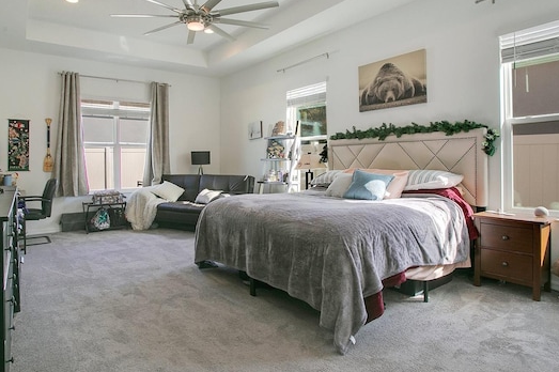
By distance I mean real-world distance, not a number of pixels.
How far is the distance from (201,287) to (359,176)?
191cm

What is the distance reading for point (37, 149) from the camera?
18.0 feet

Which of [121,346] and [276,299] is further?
[276,299]

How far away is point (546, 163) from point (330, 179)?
6.80 ft

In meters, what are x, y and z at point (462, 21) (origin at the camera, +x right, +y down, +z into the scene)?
(1.90, -1.71, 3.67)

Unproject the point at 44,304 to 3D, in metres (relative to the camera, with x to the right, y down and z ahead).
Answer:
(-1.83, 0.92, 2.69)

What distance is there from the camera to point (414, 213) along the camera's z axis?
272 centimetres

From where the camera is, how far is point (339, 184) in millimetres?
3843

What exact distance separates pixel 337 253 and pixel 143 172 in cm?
541

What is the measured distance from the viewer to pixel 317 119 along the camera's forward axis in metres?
5.40

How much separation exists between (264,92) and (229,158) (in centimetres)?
171

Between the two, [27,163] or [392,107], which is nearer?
[392,107]

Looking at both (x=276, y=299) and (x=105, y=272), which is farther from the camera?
(x=105, y=272)

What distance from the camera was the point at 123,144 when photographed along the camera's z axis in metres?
6.39

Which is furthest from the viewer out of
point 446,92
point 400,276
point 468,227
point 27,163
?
point 27,163

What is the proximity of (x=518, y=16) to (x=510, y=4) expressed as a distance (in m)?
0.15

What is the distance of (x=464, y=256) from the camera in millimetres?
3136

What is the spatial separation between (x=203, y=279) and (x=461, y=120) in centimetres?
308

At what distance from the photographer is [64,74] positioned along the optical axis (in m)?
5.57

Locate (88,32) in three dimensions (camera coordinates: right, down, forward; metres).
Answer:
(-3.01, -2.42, 5.29)

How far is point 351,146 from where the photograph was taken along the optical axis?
4661 millimetres

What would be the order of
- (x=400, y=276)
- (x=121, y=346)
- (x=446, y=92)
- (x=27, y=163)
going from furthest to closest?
(x=27, y=163)
(x=446, y=92)
(x=400, y=276)
(x=121, y=346)

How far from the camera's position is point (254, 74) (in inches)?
257
